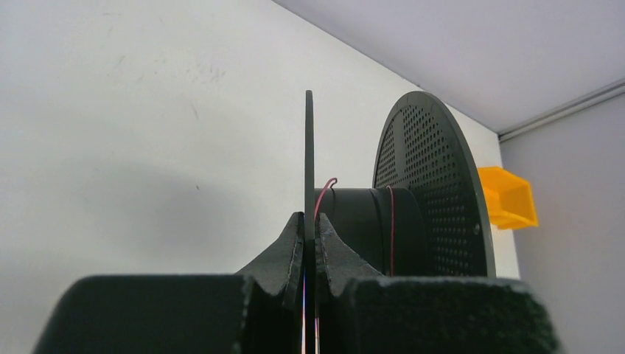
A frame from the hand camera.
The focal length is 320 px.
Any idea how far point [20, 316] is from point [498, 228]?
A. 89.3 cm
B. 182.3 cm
A
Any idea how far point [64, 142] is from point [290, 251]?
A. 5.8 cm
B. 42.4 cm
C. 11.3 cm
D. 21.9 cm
B
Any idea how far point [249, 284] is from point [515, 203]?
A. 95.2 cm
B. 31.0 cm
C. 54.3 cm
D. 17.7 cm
A
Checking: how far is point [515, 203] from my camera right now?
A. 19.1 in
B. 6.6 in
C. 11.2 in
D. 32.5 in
D
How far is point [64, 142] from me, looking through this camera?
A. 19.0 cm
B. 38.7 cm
B
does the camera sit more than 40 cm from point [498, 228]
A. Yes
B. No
A
